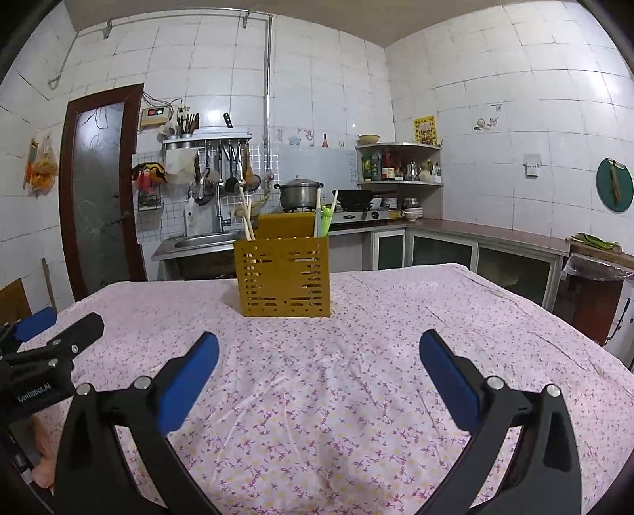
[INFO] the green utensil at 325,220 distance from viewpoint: 16.3 inches.
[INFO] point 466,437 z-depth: 5.3 inches.
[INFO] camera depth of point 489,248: 41.9 inches.
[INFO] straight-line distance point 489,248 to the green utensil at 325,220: 43.5 inches.
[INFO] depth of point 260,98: 57.0 inches.
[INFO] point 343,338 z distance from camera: 12.4 inches.
